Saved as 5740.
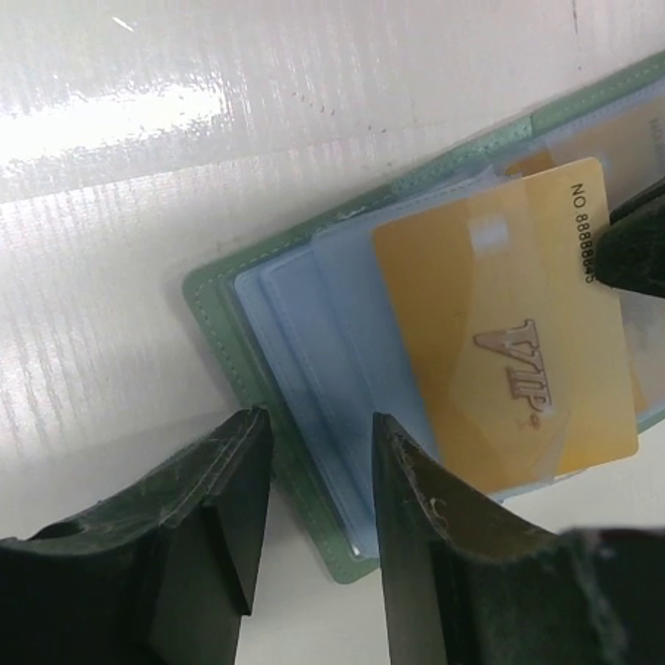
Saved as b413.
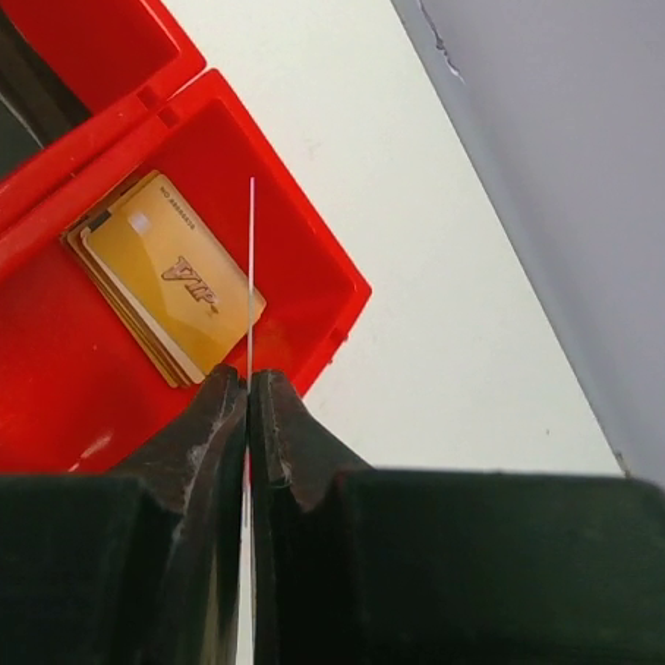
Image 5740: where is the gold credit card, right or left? right
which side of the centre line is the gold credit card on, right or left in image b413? left
